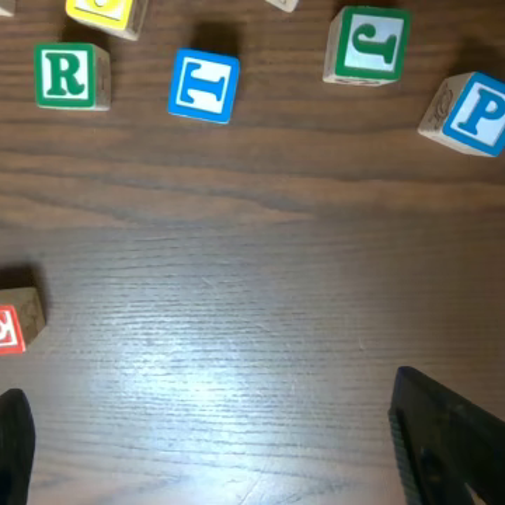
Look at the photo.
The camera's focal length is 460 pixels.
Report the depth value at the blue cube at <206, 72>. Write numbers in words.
Eight inches

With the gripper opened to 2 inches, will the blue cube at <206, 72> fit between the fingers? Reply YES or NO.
YES

